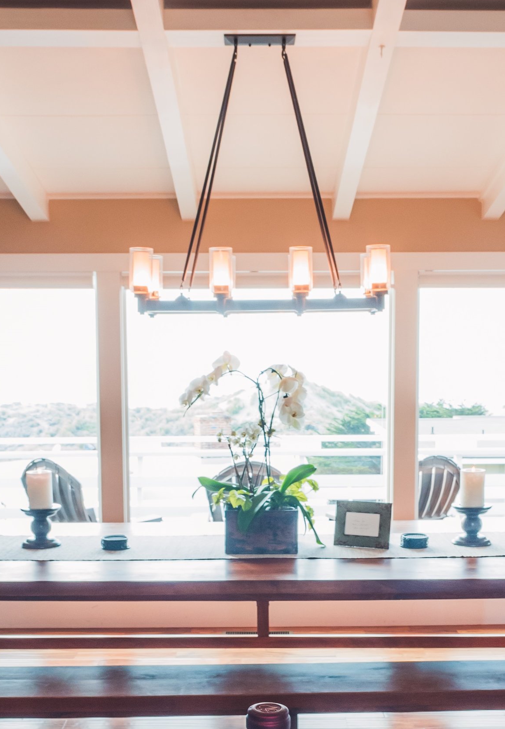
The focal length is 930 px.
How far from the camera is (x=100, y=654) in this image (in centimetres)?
451

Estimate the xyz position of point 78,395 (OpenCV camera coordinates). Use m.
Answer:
(-0.99, 0.19, 5.32)

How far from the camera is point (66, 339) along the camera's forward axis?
5.35m

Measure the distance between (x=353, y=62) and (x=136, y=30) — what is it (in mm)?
918

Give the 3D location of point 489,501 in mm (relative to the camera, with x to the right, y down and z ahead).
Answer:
(1377, 802, 5321)

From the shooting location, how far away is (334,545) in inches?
129

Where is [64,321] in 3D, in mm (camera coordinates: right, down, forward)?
(-1061, -223, 5346)

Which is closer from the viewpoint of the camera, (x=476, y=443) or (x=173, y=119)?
(x=173, y=119)

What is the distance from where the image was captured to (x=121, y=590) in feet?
9.00

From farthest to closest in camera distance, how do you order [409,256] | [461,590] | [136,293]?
[409,256], [136,293], [461,590]

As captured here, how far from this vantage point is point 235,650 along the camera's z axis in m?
4.52

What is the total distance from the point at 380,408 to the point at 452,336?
577mm

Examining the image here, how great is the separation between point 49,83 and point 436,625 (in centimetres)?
336

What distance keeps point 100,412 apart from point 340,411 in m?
1.37

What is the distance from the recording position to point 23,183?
489 cm

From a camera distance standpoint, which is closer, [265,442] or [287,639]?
[265,442]

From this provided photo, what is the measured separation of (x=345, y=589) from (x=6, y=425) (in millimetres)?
3113

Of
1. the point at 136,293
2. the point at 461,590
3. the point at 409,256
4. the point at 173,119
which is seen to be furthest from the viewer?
the point at 409,256

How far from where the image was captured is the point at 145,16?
11.5 ft

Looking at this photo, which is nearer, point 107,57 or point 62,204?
point 107,57

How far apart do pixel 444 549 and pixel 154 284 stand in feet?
4.72

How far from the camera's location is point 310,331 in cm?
544

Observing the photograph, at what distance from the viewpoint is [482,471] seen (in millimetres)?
3099
